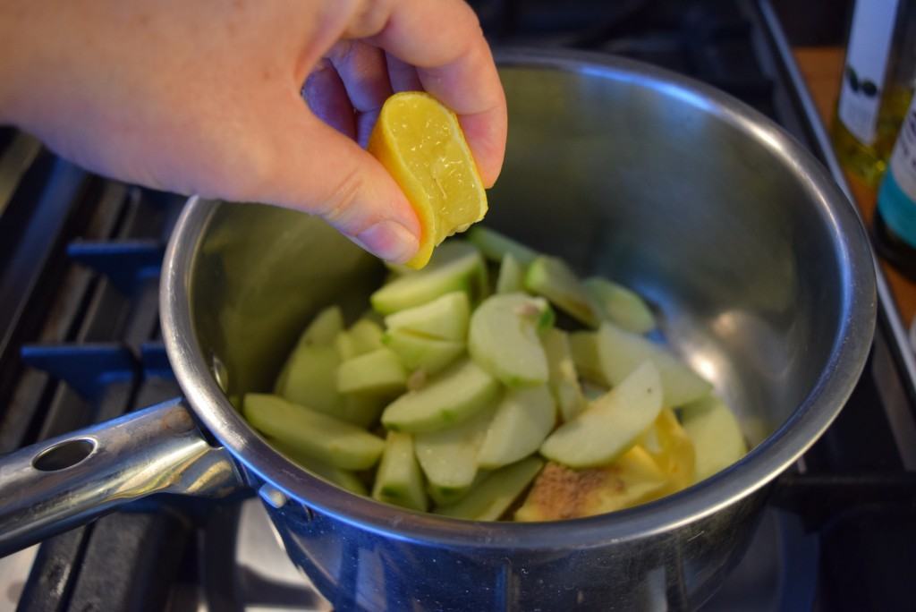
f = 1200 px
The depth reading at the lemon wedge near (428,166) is 15 inches.
